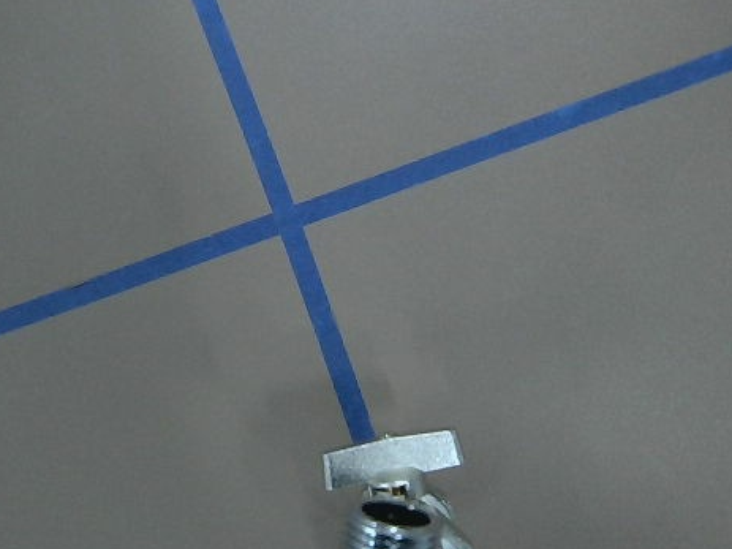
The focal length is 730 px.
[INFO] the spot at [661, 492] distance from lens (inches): 12
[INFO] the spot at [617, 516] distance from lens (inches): 12
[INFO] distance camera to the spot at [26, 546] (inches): 12
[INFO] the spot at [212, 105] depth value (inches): 12
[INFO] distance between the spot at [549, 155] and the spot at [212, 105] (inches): 6
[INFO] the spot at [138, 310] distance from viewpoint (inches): 12
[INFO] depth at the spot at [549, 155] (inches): 12
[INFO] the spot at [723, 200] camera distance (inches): 12
